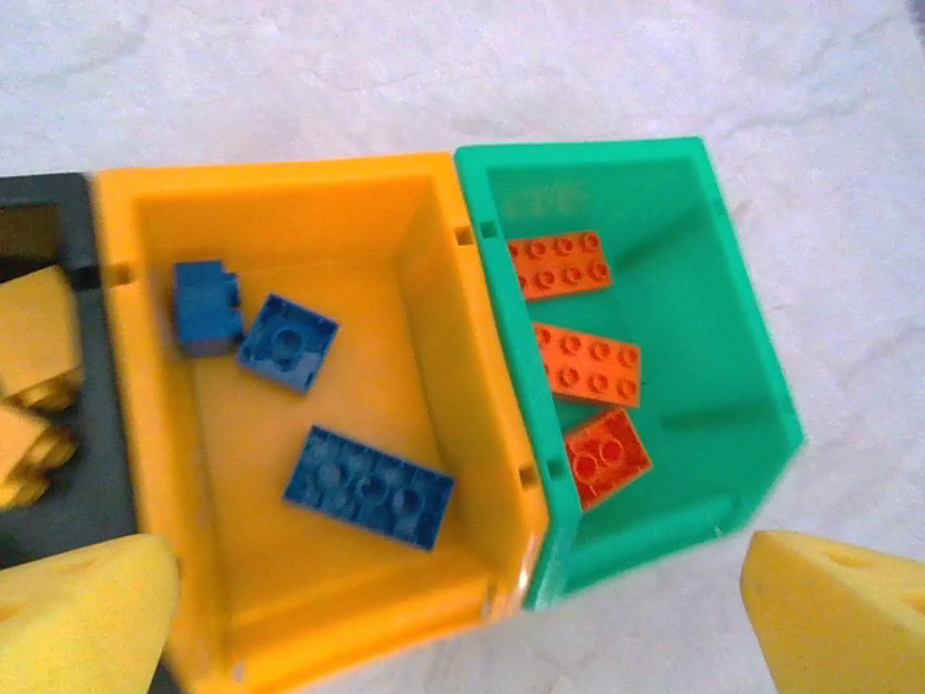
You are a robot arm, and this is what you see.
If a gripper meant to grasp the rightmost of the yellow brick at (x=39, y=353) or the blue brick at (x=349, y=480) in the image slipped onto the other one, which did it end up grasping?
Answer: the yellow brick
If a strip of tape covers one side edge of the picture far enough to hide the yellow brick at (x=39, y=353) but not the orange brick at (x=564, y=263), which edge is it on: right or left?
Answer: left
To bring the orange brick at (x=564, y=263) toward the blue brick at (x=349, y=480), should the gripper drag it rightward in the image?
Answer: no
Would a student be correct in claiming the camera is closer to the orange brick at (x=564, y=263) than to the yellow brick at (x=39, y=353)?
Answer: no
